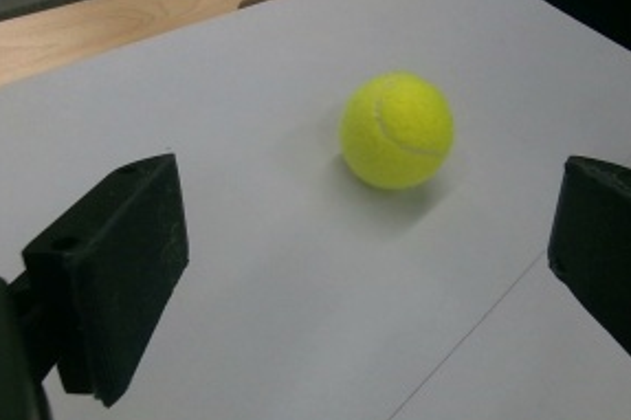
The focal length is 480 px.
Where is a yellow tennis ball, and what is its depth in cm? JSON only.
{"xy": [399, 126], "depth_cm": 25.1}
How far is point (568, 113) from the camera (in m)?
0.38
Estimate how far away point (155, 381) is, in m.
0.21
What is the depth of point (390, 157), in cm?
25.6
